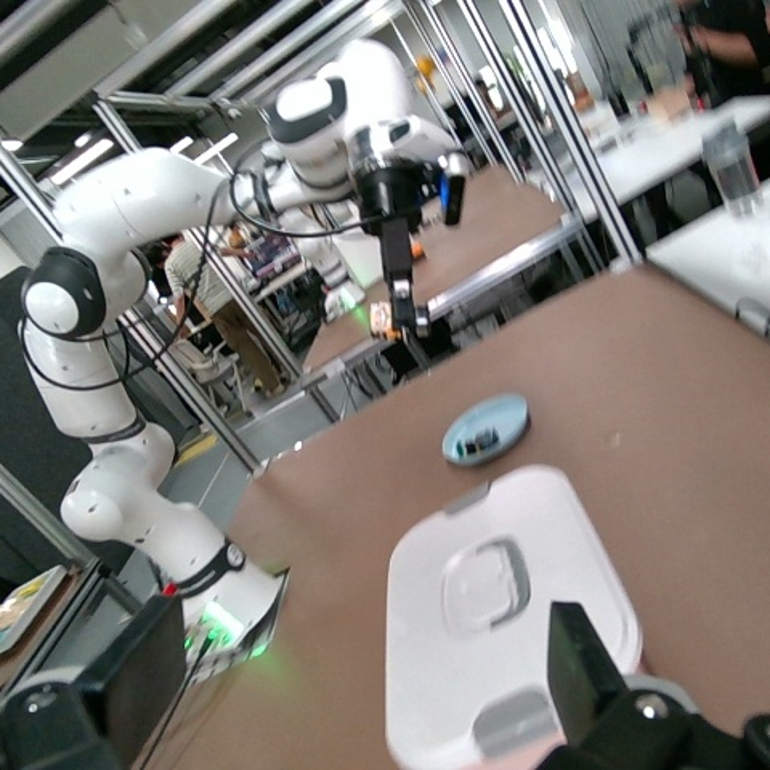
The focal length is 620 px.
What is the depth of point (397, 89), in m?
0.720
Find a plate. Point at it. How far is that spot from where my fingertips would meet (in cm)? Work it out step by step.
Where the fingertips would meet: at (372, 613), depth ~ 16.4 cm
Plate: at (485, 432), depth ~ 119.7 cm
Forward = object depth - fingertip depth = 119.7 - 16.4 = 103.3 cm
Right of the fingertips ~ 14.9 cm
Down from the fingertips ~ 2.6 cm
Total distance = sqrt(forward**2 + right**2 + down**2) = sqrt(103.3**2 + 14.9**2 + 2.6**2) = 104.4 cm
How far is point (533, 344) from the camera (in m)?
1.456
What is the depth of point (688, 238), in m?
1.462
